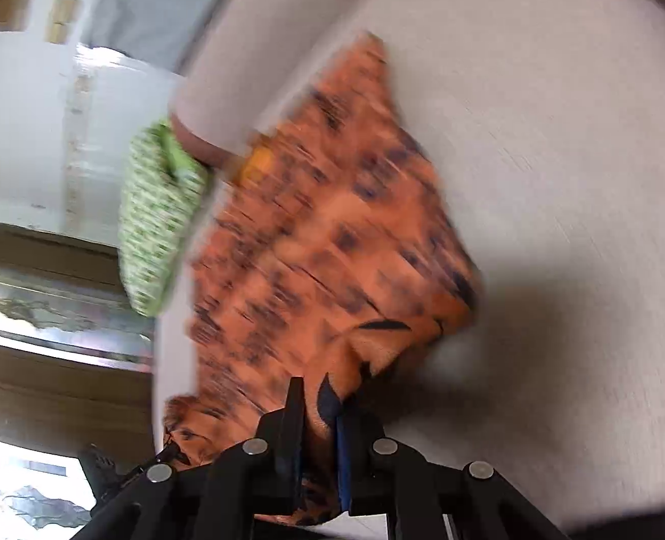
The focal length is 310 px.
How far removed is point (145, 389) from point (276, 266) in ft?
3.696

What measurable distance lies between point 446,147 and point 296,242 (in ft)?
0.531

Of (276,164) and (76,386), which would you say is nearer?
(276,164)

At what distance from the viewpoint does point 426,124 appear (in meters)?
0.227

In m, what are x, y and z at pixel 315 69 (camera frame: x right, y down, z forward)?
(-0.025, -0.358, 0.474)

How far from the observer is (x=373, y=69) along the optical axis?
275mm

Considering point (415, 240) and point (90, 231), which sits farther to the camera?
point (90, 231)

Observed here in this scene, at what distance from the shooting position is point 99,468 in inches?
10.58

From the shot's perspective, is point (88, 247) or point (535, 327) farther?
point (88, 247)

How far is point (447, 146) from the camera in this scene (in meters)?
0.206

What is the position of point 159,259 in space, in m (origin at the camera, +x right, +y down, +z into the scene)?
(-0.478, -0.037, 0.775)

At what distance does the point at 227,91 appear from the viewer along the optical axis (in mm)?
578

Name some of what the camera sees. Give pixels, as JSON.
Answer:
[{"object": "dark wooden cabinet", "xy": [21, 367]}, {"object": "grey panel", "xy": [148, 6]}]

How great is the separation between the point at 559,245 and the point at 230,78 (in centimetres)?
67.0

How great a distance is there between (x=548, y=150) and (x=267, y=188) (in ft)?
1.097

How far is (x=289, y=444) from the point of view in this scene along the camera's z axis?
0.074m

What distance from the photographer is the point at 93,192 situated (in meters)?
1.002

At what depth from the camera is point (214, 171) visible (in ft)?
2.536
